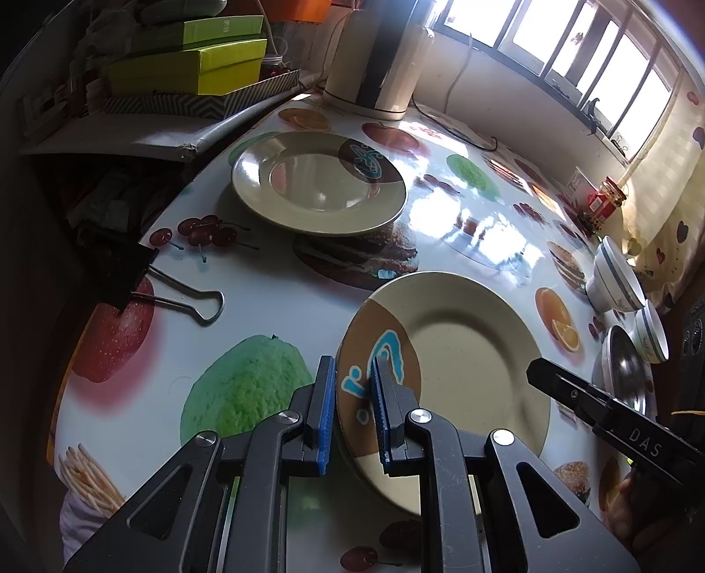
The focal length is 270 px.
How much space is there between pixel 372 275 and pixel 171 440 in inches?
6.34

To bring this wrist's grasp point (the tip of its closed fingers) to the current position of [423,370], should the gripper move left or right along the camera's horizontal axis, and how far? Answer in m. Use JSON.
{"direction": "right", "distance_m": 0.040}

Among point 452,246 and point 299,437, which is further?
point 452,246

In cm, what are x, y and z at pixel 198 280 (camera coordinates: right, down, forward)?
(-9.5, -0.9, 15.1)

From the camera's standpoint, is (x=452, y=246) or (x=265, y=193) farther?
(x=452, y=246)

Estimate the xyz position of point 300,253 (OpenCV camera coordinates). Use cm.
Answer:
(-3.4, -2.9, 18.1)

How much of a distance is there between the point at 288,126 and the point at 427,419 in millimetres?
327

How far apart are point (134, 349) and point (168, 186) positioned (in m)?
0.532

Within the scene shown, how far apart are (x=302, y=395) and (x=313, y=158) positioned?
0.217 m

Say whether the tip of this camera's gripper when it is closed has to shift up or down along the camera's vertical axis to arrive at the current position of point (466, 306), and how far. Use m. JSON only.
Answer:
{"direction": "up", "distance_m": 0.028}

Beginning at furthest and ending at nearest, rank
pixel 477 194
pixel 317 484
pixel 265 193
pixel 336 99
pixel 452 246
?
pixel 336 99 → pixel 477 194 → pixel 452 246 → pixel 265 193 → pixel 317 484

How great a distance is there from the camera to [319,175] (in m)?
0.218

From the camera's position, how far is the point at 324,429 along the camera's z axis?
0.075 meters

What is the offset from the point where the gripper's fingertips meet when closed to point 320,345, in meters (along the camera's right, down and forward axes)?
(-0.016, -0.007, 0.020)

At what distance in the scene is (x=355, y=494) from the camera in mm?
110

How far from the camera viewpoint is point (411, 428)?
0.245ft

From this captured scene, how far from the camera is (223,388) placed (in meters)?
0.124

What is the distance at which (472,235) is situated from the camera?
0.798 ft

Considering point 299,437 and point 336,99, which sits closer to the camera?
point 299,437

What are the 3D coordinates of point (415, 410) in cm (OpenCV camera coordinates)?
(2.1, 3.7, 8.0)

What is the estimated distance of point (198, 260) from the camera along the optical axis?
6.22 inches

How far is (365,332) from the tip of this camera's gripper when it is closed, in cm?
1.8

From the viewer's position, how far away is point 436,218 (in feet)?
0.789

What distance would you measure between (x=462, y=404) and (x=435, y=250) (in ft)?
0.420

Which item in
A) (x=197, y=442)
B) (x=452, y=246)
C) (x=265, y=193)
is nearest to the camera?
(x=197, y=442)

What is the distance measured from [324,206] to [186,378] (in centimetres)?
15.3

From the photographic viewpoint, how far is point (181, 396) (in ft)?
0.377
